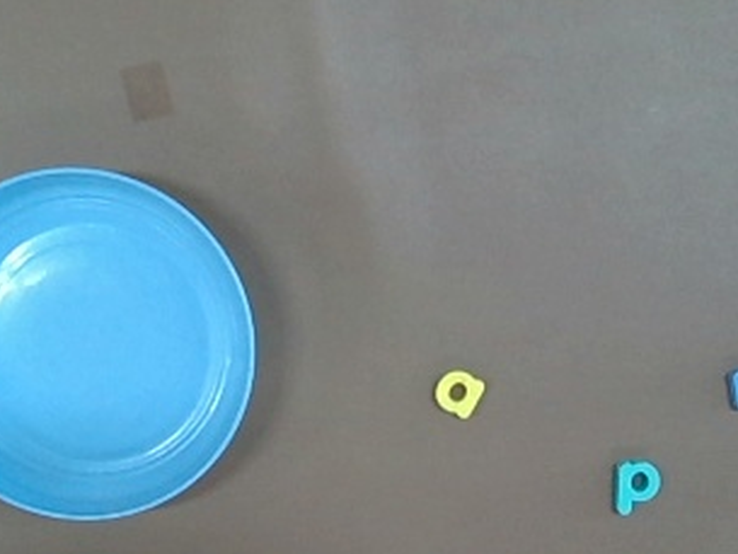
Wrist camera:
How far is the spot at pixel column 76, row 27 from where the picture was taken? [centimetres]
The spot at pixel column 76, row 27 sits 53.6 cm from the camera.
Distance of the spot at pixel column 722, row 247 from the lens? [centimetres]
In this image, the depth of the spot at pixel column 722, row 247 is roughly 54.8 cm.
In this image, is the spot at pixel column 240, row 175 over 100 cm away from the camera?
No.
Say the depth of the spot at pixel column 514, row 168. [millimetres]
The distance from the camera to the spot at pixel column 514, row 168 is 543 mm.
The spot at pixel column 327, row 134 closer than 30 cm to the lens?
No.
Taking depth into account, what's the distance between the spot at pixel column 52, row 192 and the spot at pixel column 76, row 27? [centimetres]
Measured point to point, the spot at pixel column 52, row 192 and the spot at pixel column 76, row 27 are 9.3 cm apart.
